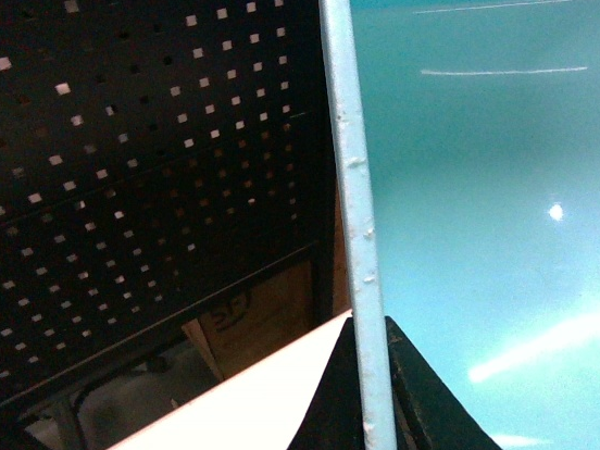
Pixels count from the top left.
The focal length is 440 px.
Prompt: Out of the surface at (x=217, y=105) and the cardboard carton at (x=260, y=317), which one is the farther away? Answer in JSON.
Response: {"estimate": "cardboard carton at (x=260, y=317)"}

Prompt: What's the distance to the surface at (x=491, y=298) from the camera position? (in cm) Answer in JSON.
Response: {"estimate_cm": 16.1}

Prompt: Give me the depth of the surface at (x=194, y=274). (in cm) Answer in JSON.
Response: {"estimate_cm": 71.4}

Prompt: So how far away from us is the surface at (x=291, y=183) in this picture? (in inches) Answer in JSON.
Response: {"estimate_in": 28.4}

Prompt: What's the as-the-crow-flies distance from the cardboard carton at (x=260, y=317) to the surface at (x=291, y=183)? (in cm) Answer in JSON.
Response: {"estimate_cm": 40.4}

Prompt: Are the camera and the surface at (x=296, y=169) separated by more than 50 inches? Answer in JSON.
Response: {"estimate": false}

